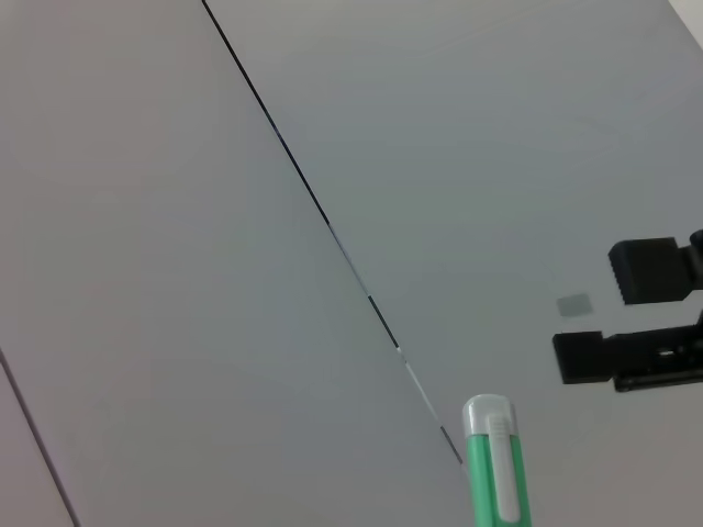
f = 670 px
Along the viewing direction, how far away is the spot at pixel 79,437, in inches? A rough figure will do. 18 inches
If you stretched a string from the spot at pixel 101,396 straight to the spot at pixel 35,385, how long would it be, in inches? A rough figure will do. 2 inches
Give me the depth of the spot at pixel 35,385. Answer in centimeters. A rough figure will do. 45 centimeters
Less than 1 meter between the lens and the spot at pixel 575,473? yes
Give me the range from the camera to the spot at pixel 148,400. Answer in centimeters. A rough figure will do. 50 centimeters
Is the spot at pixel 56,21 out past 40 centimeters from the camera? yes
